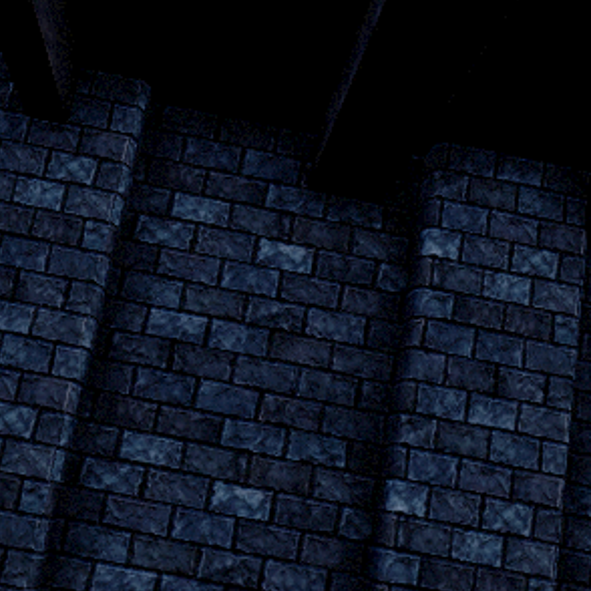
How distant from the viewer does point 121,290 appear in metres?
3.78

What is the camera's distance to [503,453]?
3687 mm

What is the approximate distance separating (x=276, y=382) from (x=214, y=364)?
1.26ft

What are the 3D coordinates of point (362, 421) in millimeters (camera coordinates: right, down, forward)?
(386, 751, 3802)

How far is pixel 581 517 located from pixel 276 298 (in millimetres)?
2195

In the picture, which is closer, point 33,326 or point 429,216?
point 33,326

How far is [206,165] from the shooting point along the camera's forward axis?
13.6 ft

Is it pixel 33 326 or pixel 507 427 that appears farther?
pixel 507 427

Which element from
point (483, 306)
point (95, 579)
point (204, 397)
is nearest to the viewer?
point (95, 579)

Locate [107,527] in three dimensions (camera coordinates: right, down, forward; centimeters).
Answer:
(-104, 129, 334)

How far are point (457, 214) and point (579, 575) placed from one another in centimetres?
221

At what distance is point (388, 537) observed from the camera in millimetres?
3419

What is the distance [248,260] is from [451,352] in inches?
51.3

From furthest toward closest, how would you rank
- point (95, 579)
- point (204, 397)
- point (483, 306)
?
1. point (483, 306)
2. point (204, 397)
3. point (95, 579)

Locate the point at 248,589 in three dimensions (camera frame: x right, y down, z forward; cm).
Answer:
(-26, 164, 338)

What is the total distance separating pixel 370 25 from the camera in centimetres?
306

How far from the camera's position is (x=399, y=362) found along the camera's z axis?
12.7ft

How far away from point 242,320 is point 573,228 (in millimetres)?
2054

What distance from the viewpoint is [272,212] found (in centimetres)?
411

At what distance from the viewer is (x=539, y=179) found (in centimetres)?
427

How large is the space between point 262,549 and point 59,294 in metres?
1.84

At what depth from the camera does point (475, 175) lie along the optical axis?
420cm
